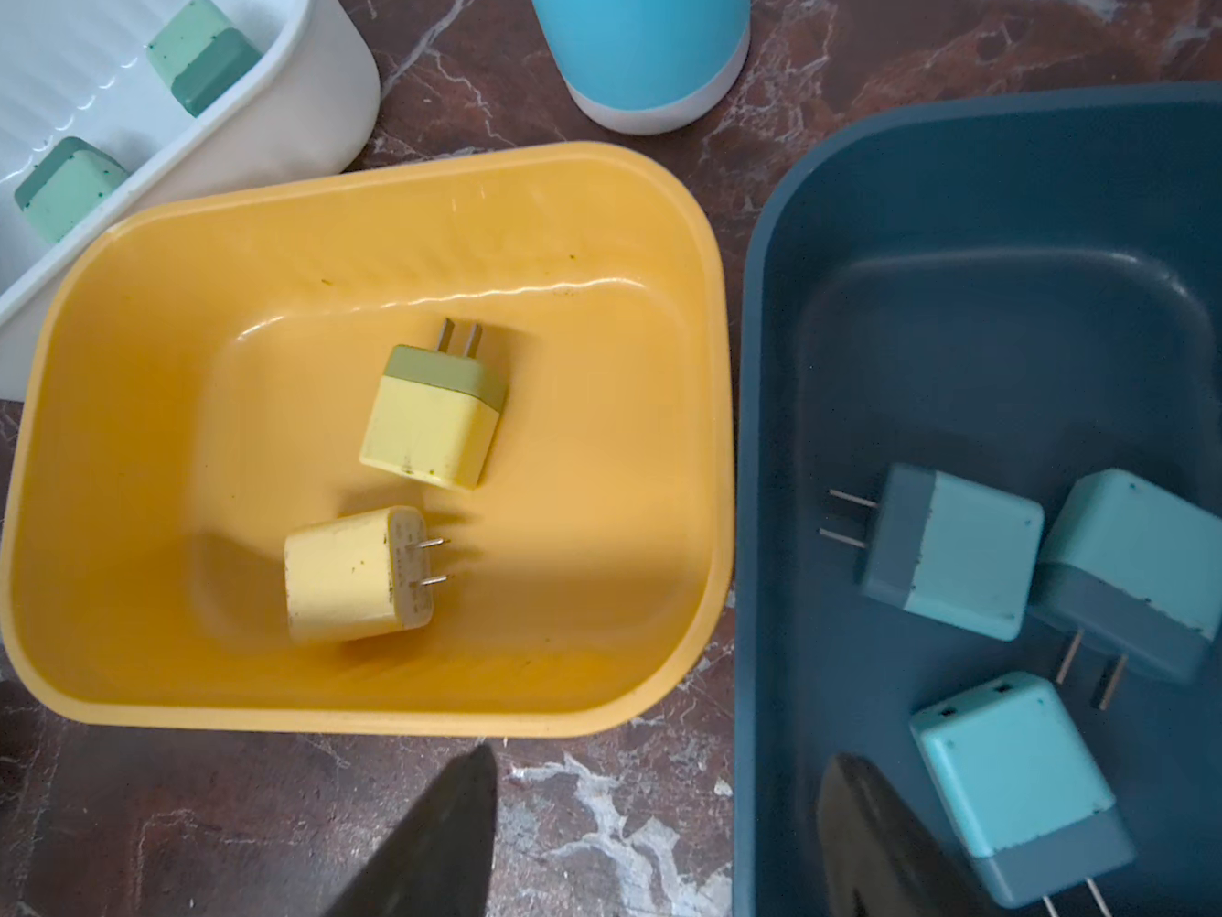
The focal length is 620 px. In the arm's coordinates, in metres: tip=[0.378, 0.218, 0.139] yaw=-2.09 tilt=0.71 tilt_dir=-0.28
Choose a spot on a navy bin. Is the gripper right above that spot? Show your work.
Navy bin: at (1141, 278)
Spot straight below the gripper: (731, 669)
Gap right in the picture ≈ 0.143 m
Gap up in the picture ≈ 0.124 m
Picture right, in the arm's axes = (cos(yaw), sin(yaw)) = (cos(-2.09), sin(-2.09)) = (-0.496, -0.868)
Picture up, in the arm's axes = (-sin(yaw), cos(yaw)) = (0.868, -0.496)
Move = gap right · picture right + gap up · picture up = 0.143 · (-0.496, -0.868) + 0.124 · (0.868, -0.496) = (0.037, -0.186) m
New position = tip + move = (0.378, 0.218) + (0.037, -0.186) = (0.415, 0.032) m
Length of the move = √(0.037² + (-0.186)²) = 0.190 m
Lined up (within 0.02 m)? 0.190 ≥ 0.02, so no
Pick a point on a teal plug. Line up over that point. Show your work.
Teal plug: at (952, 542)
Spot straight below the gripper: (731, 669)
Gap right in the picture ≈ 0.069 m
Gap up in the picture ≈ 0.040 m
Picture right, in the arm's axes = (cos(yaw), sin(yaw)) = (cos(-2.09), sin(-2.09)) = (-0.496, -0.868)
Picture up, in the arm's axes = (-sin(yaw), cos(yaw)) = (0.868, -0.496)
Move = gap right · picture right + gap up · picture up = 0.069 · (-0.496, -0.868) + 0.040 · (0.868, -0.496) = (0.000, -0.080) m
New position = tip + move = (0.378, 0.218) + (0.000, -0.080) = (0.378, 0.138) m
Length of the move = √(0.000² + (-0.080)²) = 0.080 m
Lined up before the move (within 0.02 m)? 0.080 ≥ 0.02, so no
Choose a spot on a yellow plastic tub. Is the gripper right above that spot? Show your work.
Yellow plastic tub: at (232, 313)
Spot straight below the gripper: (731, 669)
Gap right in the picture ≈ -0.211 m
Gap up in the picture ≈ 0.132 m
Picture right, in the arm's axes = (cos(yaw), sin(yaw)) = (cos(-2.09), sin(-2.09)) = (-0.496, -0.868)
Picture up, in the arm's axes = (-sin(yaw), cos(yaw)) = (0.868, -0.496)
Move = gap right · picture right + gap up · picture up = -0.211 · (-0.496, -0.868) + 0.132 · (0.868, -0.496) = (0.219, 0.118) m
New position = tip + move = (0.378, 0.218) + (0.219, 0.118) = (0.597, 0.336) m
Length of the move = √(0.219² + 0.118²) = 0.249 m
Lined up (within 0.02 m)? 0.249 ≥ 0.02, so no
